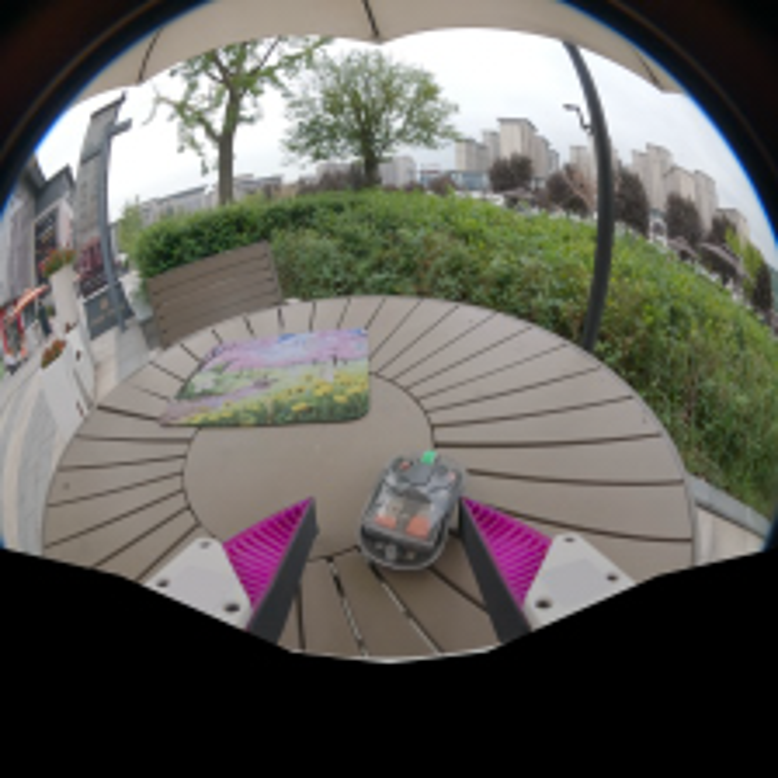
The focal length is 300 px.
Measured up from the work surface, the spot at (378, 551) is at 2.6 centimetres.
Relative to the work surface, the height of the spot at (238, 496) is 0.0 centimetres.
